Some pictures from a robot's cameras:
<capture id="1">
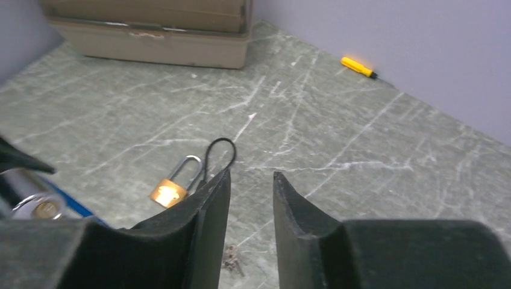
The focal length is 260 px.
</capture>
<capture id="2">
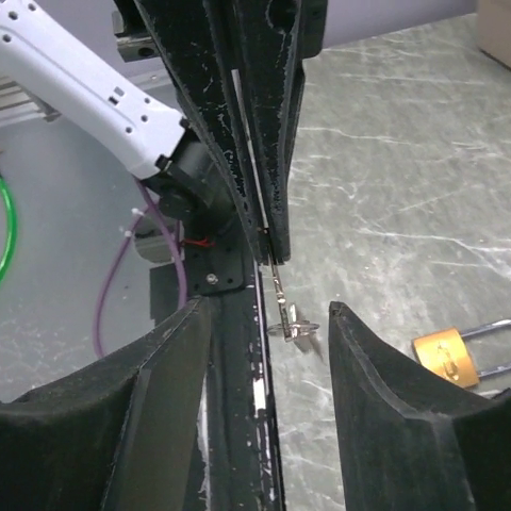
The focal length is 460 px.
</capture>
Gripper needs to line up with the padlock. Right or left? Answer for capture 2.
right
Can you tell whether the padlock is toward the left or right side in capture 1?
left
